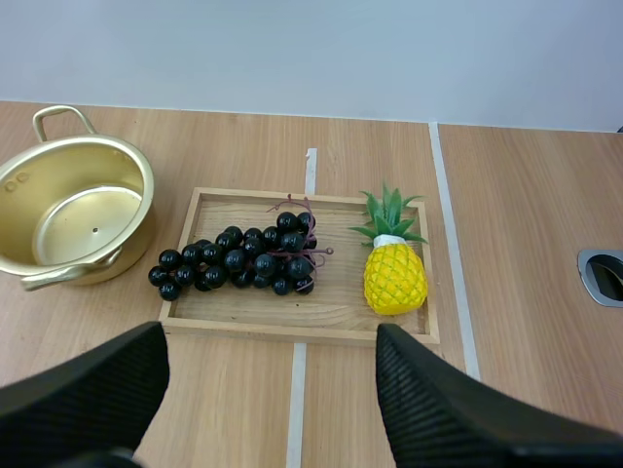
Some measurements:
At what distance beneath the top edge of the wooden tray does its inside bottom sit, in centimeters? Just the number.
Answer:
1.6
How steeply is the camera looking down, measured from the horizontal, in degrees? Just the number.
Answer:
60
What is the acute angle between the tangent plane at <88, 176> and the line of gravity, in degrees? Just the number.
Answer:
13
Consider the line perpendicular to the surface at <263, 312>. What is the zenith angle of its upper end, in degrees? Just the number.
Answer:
0
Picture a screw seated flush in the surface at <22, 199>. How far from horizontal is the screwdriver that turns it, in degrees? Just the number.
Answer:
11
